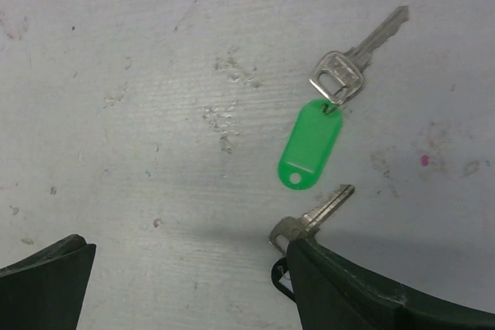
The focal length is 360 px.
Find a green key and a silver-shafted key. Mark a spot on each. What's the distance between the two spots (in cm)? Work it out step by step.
Green key: at (317, 126), depth ≈ 18.6 cm
Silver-shafted key: at (344, 66), depth ≈ 17.9 cm
Difference across the image ≈ 3.2 cm
Depth difference = 18.6 − 17.9 = 0.7 cm
Distance = √(difference across the image² + depth difference²) = √(3.2² + 0.7²) = 3.3 cm
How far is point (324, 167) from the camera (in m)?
0.188
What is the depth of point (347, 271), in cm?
9.8
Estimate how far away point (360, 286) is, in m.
0.087
